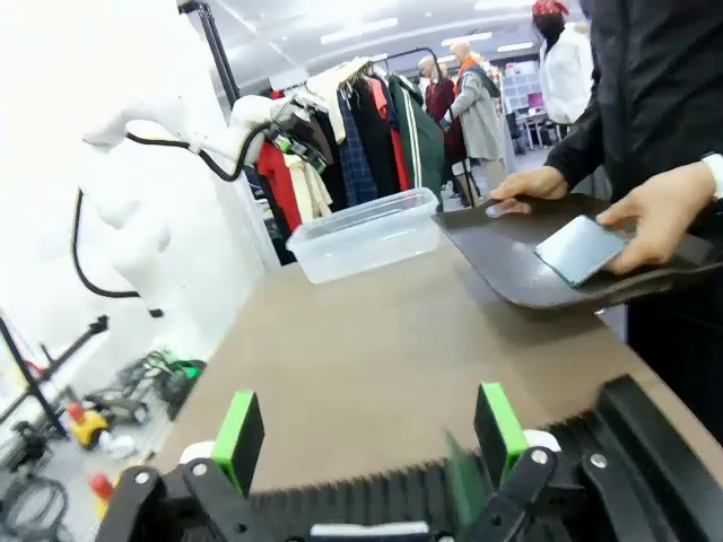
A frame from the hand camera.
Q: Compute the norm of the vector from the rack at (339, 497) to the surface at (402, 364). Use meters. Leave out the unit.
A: 0.208
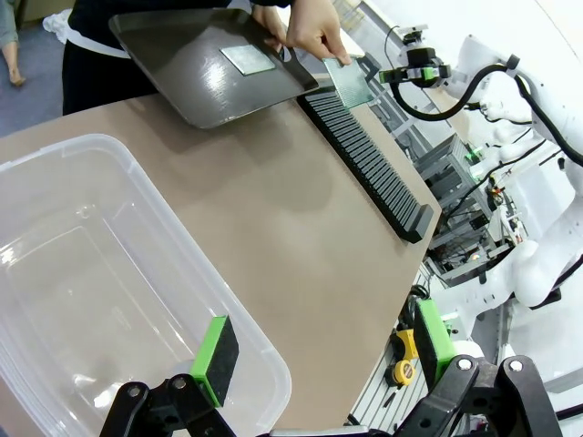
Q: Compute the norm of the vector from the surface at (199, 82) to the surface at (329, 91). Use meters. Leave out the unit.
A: 0.500
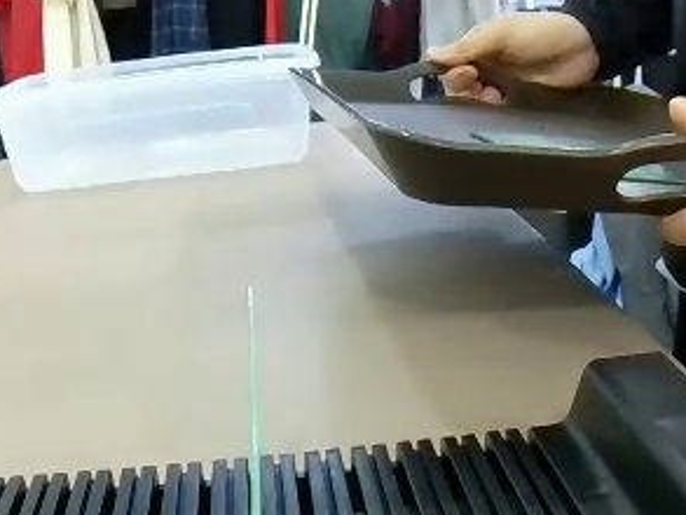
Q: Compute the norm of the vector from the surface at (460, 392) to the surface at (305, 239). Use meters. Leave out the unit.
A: 0.242
